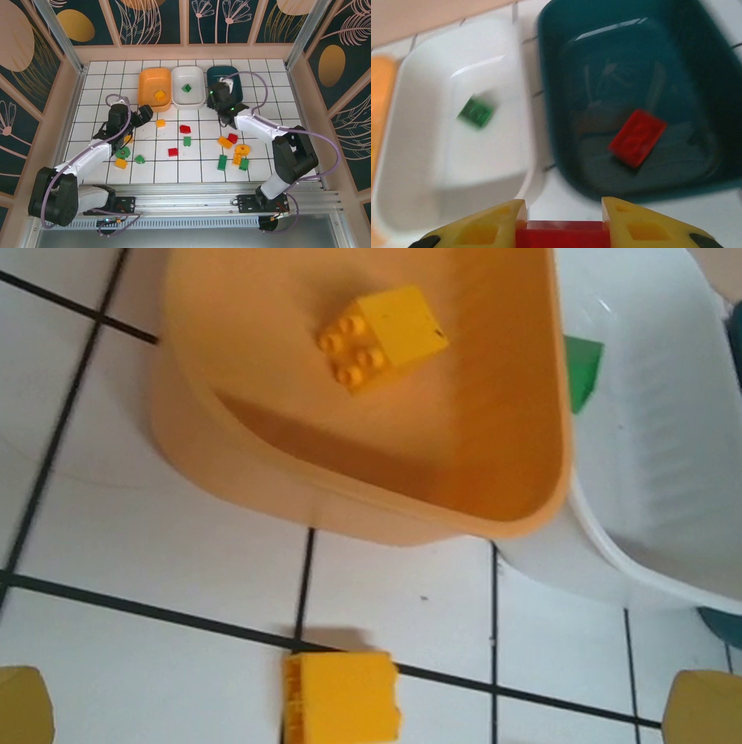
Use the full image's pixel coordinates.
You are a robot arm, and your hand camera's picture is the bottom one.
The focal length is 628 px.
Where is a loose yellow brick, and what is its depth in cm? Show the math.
Location: (340, 700)
Opposite edges: (282, 700), (396, 700)
Apparent span = 396 - 282 = 114 px
Physical span ≈ 4.1 cm
Depth = focal length * physical span / apparent span = 628 * 4.1 / 114 = 22.6 cm
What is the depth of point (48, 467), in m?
0.203
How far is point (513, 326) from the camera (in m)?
0.292
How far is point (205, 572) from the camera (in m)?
0.220
